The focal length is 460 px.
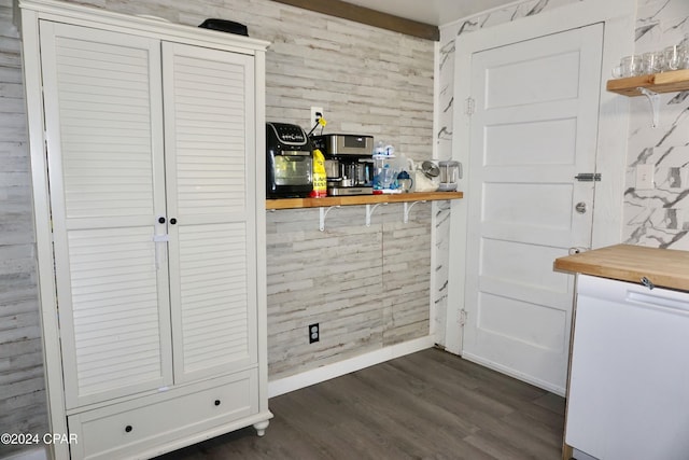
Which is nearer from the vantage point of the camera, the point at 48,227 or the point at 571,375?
the point at 48,227

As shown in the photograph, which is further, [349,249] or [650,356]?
[349,249]

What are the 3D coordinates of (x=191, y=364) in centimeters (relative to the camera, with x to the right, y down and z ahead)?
(-71, 62, 214)

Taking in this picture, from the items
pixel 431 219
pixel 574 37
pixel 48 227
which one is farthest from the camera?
pixel 431 219

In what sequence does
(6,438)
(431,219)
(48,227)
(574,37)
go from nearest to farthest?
1. (48,227)
2. (6,438)
3. (574,37)
4. (431,219)

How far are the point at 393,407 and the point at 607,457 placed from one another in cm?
110

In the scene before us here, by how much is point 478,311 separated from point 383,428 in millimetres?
1205

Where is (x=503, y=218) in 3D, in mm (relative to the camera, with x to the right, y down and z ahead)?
(1066, -80, 3105)

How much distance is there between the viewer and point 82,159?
181 centimetres

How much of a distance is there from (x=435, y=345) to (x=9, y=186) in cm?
292

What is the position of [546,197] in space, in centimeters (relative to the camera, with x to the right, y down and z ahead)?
(125, -20, 286)

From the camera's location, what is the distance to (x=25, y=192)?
6.66 feet

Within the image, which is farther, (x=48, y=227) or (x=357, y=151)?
(x=357, y=151)

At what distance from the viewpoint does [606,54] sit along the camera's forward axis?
251 cm

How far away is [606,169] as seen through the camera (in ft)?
8.38

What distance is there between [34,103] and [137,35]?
47 centimetres

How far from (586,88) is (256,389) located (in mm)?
2440

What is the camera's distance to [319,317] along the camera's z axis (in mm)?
2979

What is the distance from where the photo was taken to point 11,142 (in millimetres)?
1986

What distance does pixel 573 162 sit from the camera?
8.89 ft

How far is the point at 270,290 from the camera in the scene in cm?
274

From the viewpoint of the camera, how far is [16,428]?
2098 mm

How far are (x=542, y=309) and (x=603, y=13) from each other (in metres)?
1.73
